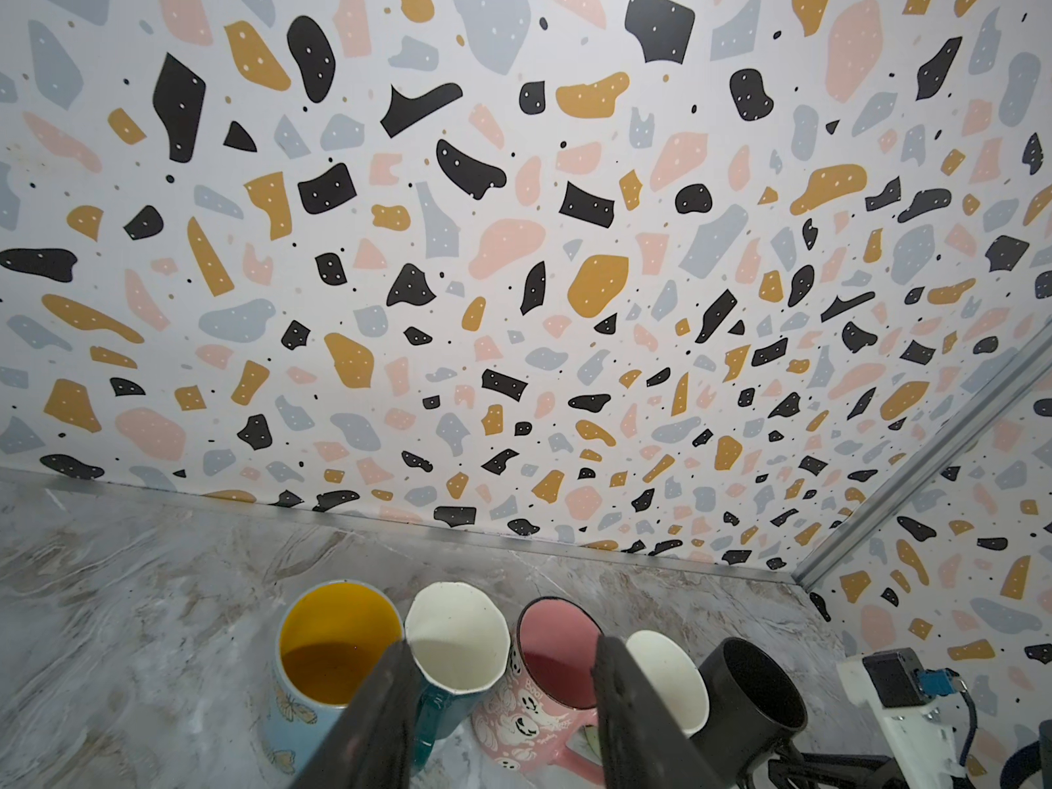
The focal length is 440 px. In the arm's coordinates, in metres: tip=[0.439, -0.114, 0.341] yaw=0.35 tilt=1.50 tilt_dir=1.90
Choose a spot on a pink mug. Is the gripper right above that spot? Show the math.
Pink mug: pixel (538, 705)
Spot straight below the gripper: below the image
Error right in the image ≈ 0.115 m
Error up in the image ≈ 0.124 m
Image right, in the arm's axes = (cos(yaw), sin(yaw)) = (cos(0.35), sin(0.35)) = (0.939, 0.343)
Image up, in the arm's axes = (-sin(yaw), cos(yaw)) = (-0.343, 0.939)
Move = error right × image right + error up × image up = 0.115 × (0.939, 0.343) + 0.124 × (-0.343, 0.939) = (0.065, 0.156) m
New position = tip + move = (0.439, -0.114) + (0.065, 0.156) = (0.504, 0.042) m
Length of the move = √(0.065² + 0.156²) = 0.169 m
Lined up (within 0.02 m)? 0.169 ≥ 0.02, so no
